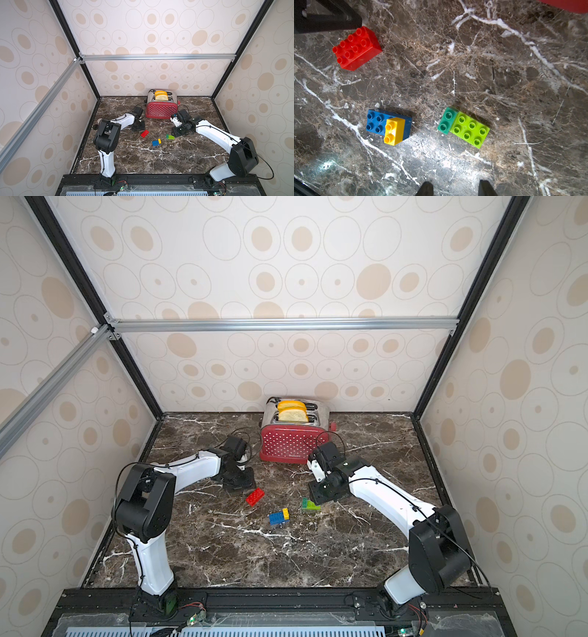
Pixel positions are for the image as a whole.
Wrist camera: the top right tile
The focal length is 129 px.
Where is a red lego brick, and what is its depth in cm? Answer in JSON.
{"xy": [357, 48], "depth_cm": 18.6}
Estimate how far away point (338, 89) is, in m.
0.226
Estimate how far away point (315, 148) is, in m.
0.250
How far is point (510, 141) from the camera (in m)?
0.184
